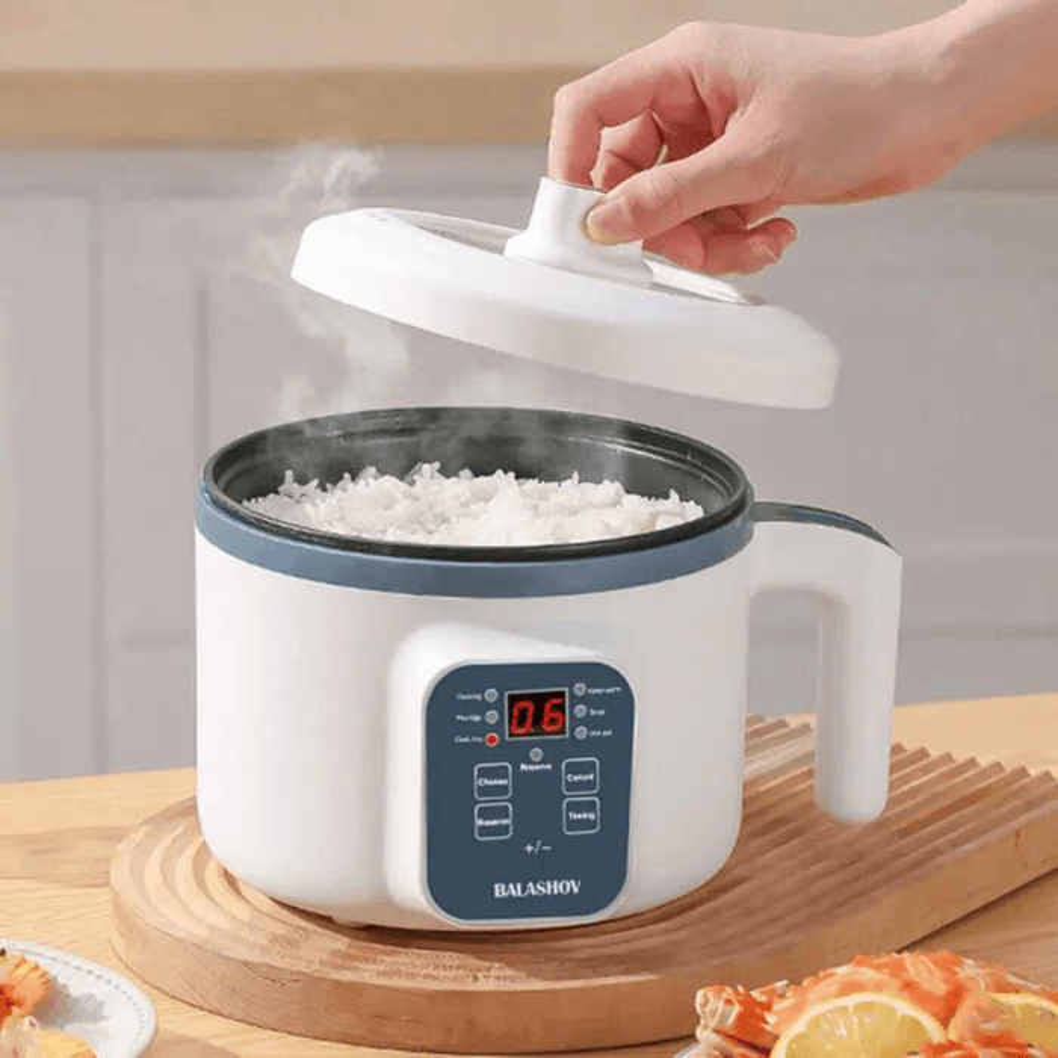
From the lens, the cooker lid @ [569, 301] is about 104.4 cm away.
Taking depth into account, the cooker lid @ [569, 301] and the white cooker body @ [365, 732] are 16.8 cm apart.
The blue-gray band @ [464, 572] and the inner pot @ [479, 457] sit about 17.6 cm from each other.
